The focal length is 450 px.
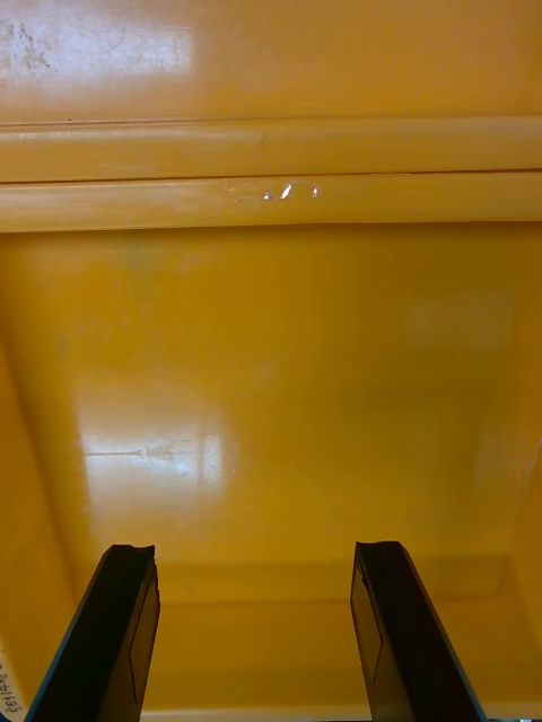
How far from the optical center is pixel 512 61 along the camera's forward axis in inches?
7.17

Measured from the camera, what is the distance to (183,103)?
188mm

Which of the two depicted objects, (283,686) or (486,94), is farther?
(283,686)

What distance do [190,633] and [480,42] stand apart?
1.210 feet

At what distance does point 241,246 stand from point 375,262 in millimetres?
65

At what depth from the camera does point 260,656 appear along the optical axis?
28.9cm

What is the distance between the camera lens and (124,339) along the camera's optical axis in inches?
9.09

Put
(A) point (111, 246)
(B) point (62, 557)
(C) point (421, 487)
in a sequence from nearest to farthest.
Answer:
(A) point (111, 246) → (C) point (421, 487) → (B) point (62, 557)

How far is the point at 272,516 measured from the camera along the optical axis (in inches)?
11.04

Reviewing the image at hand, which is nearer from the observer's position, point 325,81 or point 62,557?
point 325,81

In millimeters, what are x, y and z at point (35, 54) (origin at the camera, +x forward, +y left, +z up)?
(181, 93, 122)

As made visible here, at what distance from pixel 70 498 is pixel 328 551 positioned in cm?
16.9

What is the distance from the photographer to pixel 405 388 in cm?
24.3

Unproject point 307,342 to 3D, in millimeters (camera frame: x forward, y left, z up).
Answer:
(232, -25, 4)

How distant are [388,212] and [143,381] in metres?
0.16

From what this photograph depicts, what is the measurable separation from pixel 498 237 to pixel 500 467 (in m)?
0.14

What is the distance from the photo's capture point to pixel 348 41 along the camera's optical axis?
17.9cm

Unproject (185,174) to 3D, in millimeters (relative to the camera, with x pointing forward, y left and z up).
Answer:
(139, 23, 56)

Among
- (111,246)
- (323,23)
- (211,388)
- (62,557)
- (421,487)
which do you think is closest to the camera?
(323,23)

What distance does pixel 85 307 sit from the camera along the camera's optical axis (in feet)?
0.73

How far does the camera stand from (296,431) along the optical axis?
0.834ft

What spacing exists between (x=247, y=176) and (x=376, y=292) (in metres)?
0.10

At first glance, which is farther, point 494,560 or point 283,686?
point 494,560
